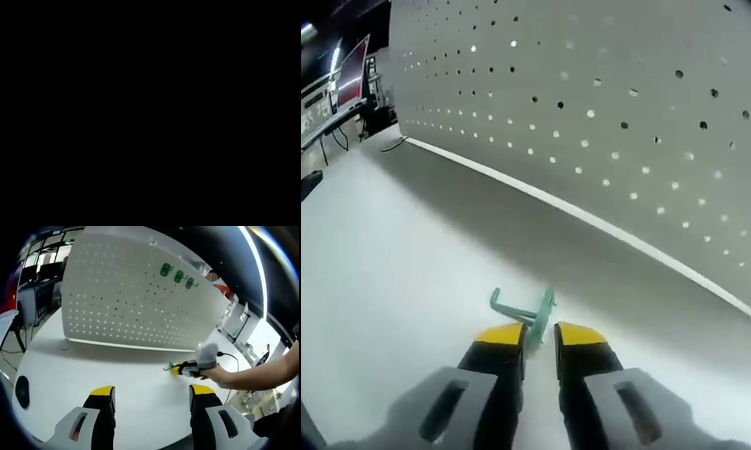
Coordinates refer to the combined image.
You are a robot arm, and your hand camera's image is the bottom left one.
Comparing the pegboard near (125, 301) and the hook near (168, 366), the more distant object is the hook.
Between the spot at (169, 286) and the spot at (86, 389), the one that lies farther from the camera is the spot at (169, 286).
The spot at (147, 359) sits 0.39 m from the camera.
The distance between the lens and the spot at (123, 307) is 0.29 m.
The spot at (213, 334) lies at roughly 1.20 m from the camera.
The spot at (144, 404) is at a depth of 0.24 m.
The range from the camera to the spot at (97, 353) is 0.31 m.
